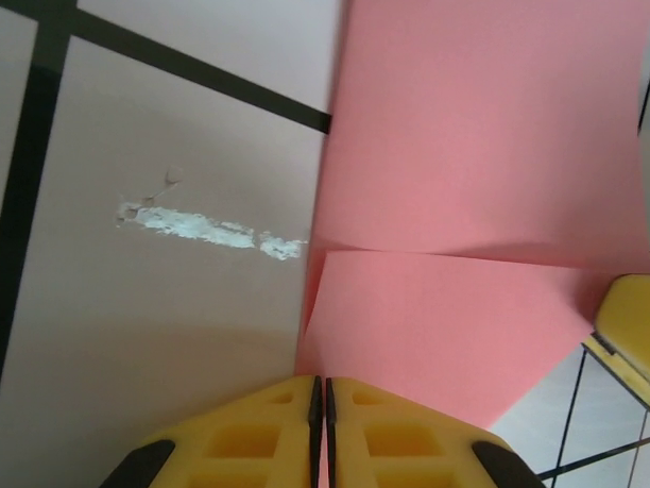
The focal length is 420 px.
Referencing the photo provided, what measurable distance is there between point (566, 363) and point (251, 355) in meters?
0.142

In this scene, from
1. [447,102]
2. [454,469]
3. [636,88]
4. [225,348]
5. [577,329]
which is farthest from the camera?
[636,88]

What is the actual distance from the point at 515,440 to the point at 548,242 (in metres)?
0.076

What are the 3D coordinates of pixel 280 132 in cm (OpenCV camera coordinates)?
(-0.9, -2.2, 8.1)

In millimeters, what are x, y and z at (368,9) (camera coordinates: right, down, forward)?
(9, -49, 88)

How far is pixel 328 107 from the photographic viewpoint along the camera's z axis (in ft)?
0.282

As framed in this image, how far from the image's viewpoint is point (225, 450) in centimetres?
7.2

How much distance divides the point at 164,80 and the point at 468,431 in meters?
0.075

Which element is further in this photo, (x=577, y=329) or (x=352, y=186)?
(x=577, y=329)

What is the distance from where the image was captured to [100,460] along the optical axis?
0.070 meters

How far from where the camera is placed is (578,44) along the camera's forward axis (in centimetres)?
13.1

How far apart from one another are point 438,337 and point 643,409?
0.671 ft

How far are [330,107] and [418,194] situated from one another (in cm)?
3.0

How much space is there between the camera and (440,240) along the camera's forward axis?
4.18 inches

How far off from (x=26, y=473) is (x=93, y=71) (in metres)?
0.063

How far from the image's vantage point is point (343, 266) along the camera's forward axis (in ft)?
0.303

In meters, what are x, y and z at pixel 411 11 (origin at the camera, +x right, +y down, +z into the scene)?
(0.019, -0.052, 0.093)

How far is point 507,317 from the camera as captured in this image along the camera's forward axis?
0.120 m

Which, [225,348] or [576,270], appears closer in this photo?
[225,348]

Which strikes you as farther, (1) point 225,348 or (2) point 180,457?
(1) point 225,348

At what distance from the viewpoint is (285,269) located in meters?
0.086

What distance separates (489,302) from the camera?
0.381 ft

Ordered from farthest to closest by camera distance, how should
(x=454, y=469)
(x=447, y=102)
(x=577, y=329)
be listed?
(x=577, y=329) > (x=447, y=102) > (x=454, y=469)
